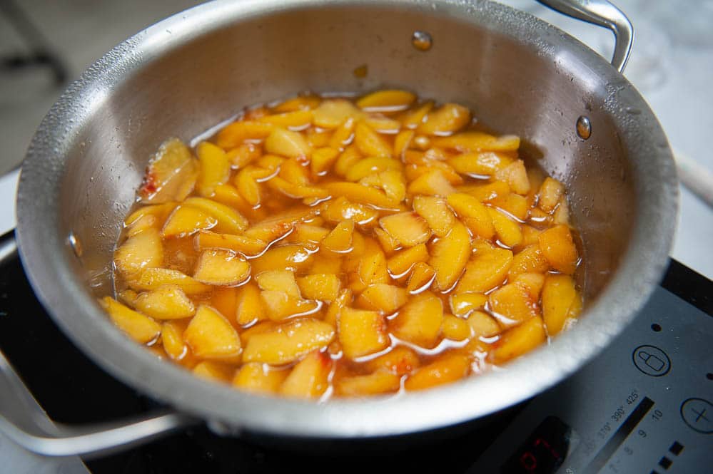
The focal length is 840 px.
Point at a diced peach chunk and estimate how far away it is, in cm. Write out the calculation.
Position in the image: (288, 341)
Opposite edges: (243, 354), (333, 328)
Span in pixels = √((333 − 243)² + (354 − 328)²) = 94 px
Real span ≈ 4.3 cm
Distance from the camera = focal length × real span ÷ span in pixels = 840 × 4.3 ÷ 94 = 38.4 cm
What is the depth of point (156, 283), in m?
0.419
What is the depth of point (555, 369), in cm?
30.2
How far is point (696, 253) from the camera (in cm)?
44.9
